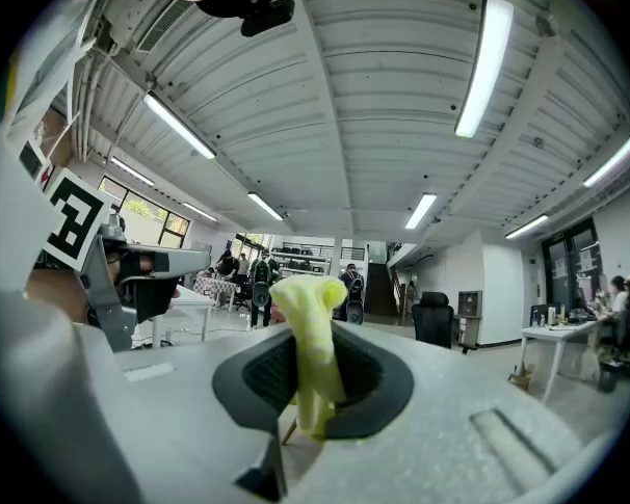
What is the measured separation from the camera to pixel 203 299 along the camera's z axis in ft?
4.098

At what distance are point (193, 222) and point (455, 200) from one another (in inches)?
298.86

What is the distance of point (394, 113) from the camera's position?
1.200m

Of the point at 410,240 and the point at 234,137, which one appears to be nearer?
the point at 234,137

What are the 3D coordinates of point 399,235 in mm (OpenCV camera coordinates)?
(2418, -458, 4154)

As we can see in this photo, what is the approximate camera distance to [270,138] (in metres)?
1.819

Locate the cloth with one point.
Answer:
(310, 334)

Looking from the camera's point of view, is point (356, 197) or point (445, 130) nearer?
point (445, 130)

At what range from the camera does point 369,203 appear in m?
3.038

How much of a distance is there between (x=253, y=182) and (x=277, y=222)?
82.29 inches

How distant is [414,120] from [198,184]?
4.317 metres

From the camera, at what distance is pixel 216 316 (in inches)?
121.80

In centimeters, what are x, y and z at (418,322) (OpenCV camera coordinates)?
(109.2, 76.4, 143.1)

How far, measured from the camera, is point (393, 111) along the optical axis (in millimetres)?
1179

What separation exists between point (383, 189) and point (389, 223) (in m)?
1.475

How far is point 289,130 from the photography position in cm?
166.4

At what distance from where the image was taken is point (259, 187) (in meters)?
3.108

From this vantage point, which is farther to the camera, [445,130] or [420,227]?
[420,227]
